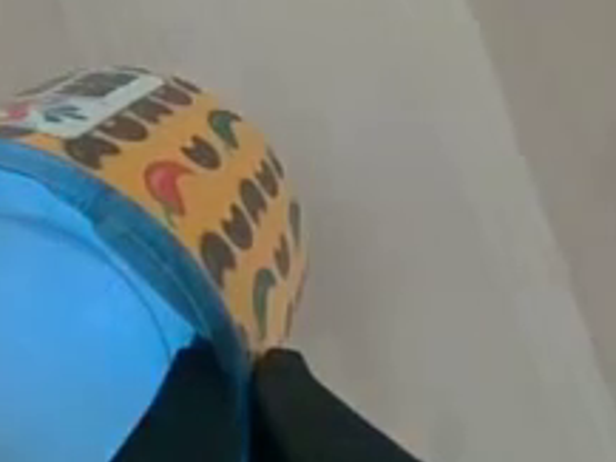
I'd like to know which is nearer the camera: the orange can at column 24, row 327 or point column 583, row 338.
The orange can at column 24, row 327.

Camera distance of point column 163, row 60? Round it.
20 cm.

Assess if point column 26, row 429 is at a larger distance from the camera than point column 279, row 21.
No.

What depth does the camera see point column 512, row 41 at? Round it.
20 cm.

